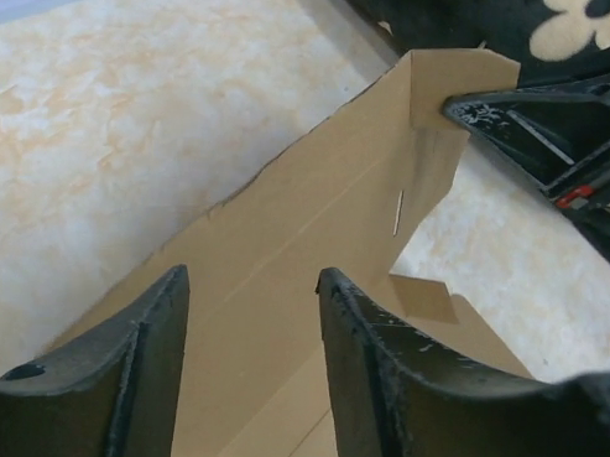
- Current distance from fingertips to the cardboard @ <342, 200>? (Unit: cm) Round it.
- 15 cm
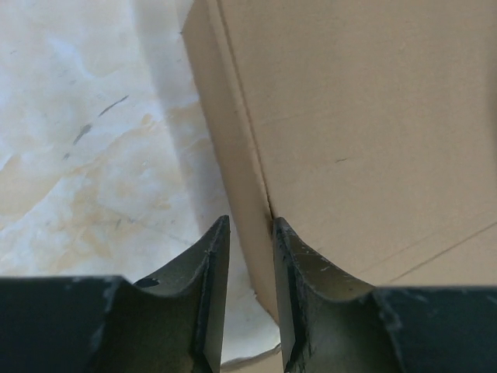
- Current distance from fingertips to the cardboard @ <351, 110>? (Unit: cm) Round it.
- 8 cm
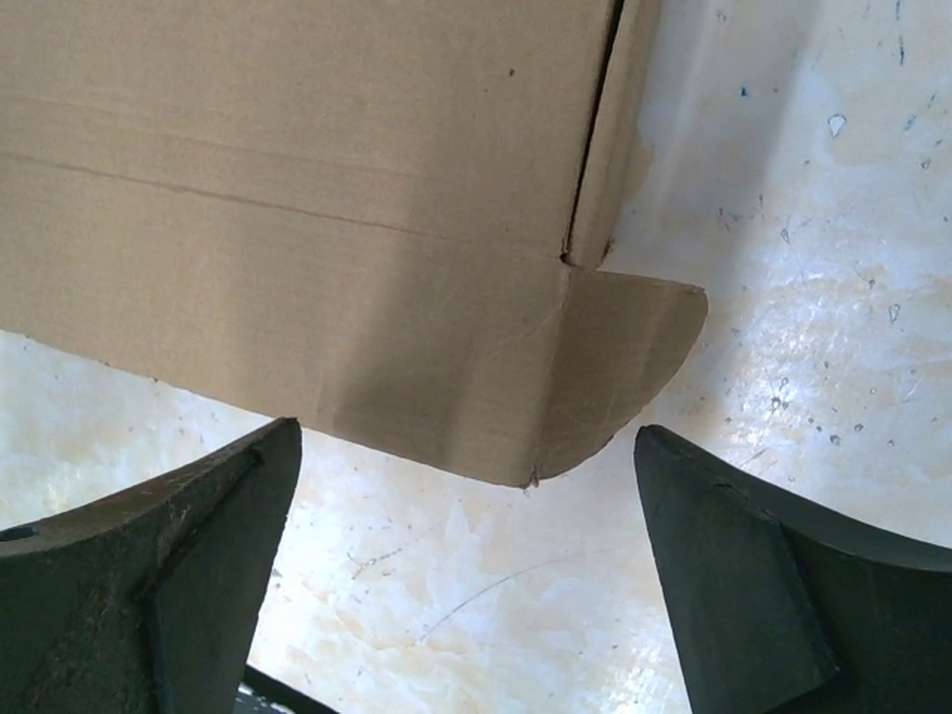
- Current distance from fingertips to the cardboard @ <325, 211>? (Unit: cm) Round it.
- 7 cm
